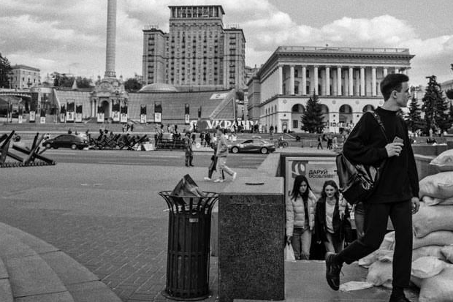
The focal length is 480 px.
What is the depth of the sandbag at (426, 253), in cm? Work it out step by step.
Edges: (412, 258), (444, 257)
Physical size ≈ 30.1 cm
Size in pixels = √((444 - 412)² + (258 - 257)²) = 32 px
Distance = focal length × physical size / size in pixels = 480 × 30.1 / 32 = 451.5 cm
